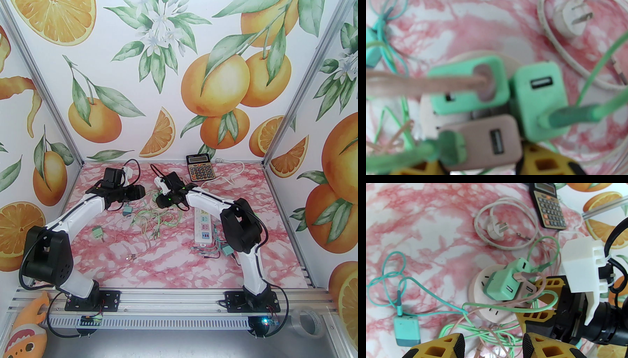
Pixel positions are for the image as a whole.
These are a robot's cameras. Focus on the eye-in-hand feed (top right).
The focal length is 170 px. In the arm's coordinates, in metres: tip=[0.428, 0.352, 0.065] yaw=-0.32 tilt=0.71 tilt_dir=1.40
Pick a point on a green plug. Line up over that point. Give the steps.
Green plug: pixel (466, 102)
Going straight down, the gripper lands at: (486, 153)
Gap right in the picture: about -0.007 m
Gap up in the picture: about 0.031 m
Picture right, in the arm's axes = (cos(yaw), sin(yaw)) = (cos(-0.32), sin(-0.32)) = (0.949, -0.315)
Picture up, in the arm's axes = (-sin(yaw), cos(yaw)) = (0.315, 0.949)
Move = gap right * picture right + gap up * picture up = -0.007 * (0.949, -0.315) + 0.031 * (0.315, 0.949) = (0.003, 0.032) m
Goal = tip + move = (0.428, 0.352) + (0.003, 0.032) = (0.431, 0.384) m
Length of the move = sqrt(0.003^2 + 0.032^2) = 0.032 m
Already lined up (within 0.02 m)? 0.032 >= 0.02, so no
